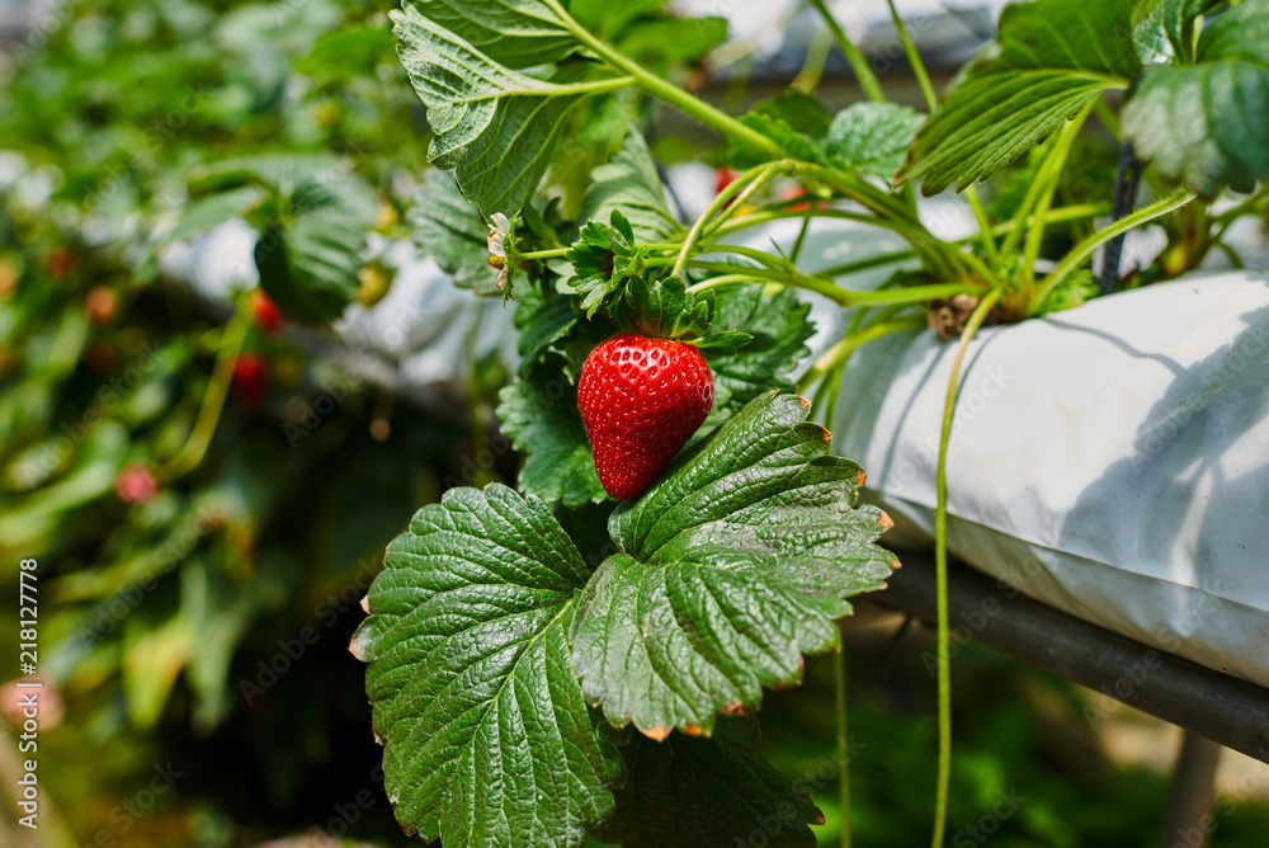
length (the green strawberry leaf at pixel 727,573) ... 78 mm
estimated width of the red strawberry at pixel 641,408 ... 30 mm
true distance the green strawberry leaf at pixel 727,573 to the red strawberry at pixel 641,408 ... 43 mm
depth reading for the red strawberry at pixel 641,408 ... 238 mm
